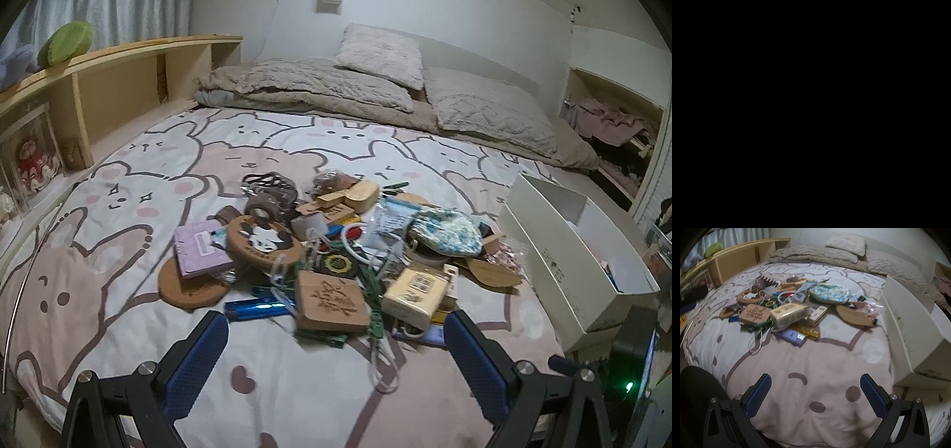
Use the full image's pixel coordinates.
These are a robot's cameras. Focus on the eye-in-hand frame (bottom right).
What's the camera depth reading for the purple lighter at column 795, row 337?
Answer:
18.9 cm
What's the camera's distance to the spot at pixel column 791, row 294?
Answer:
30.7 cm
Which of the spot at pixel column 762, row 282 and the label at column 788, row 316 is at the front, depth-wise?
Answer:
the label at column 788, row 316
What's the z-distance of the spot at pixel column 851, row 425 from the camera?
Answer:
10.7 cm
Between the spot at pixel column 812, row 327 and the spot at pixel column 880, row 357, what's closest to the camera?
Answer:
the spot at pixel column 880, row 357
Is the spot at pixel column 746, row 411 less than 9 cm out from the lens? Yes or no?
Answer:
yes
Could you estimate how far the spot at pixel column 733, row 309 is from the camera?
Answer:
24.4 cm
